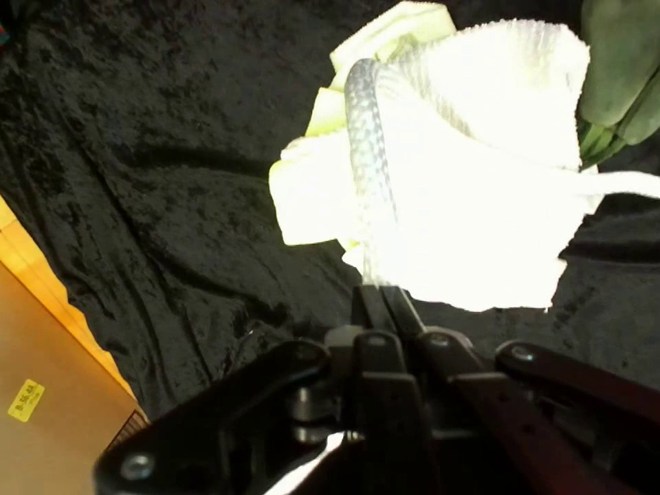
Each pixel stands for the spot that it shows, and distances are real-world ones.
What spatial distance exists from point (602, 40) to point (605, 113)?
0.043 metres

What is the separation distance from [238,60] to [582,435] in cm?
40.3

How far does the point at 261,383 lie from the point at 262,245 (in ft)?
1.359

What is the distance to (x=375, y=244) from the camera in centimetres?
17.3

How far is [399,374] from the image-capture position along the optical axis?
10.7 centimetres

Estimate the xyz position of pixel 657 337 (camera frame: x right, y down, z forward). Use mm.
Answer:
(283, 78, 463)

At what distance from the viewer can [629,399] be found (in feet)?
0.354

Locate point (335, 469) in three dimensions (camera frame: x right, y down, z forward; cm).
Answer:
(0.1, 3.8, 8.7)

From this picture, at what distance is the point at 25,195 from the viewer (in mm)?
548

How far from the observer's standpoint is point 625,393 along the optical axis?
0.362 feet

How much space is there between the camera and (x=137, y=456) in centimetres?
8.4

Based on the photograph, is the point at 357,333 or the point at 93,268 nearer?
the point at 357,333

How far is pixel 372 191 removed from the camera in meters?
0.171

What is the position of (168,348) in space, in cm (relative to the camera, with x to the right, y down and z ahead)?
(-20.6, 12.9, 62.7)

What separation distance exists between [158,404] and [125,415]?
5.1 cm

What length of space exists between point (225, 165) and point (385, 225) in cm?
34.3

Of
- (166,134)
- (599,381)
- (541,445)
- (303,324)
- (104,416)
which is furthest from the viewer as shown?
(104,416)

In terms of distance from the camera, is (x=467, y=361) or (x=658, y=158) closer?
(x=467, y=361)

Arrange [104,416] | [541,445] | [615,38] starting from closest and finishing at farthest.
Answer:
[541,445] → [615,38] → [104,416]

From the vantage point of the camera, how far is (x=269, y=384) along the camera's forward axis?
0.107 m

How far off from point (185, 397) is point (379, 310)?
58.4 centimetres

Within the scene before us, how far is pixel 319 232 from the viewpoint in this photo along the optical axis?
41.0cm

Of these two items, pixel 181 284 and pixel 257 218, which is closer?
pixel 257 218
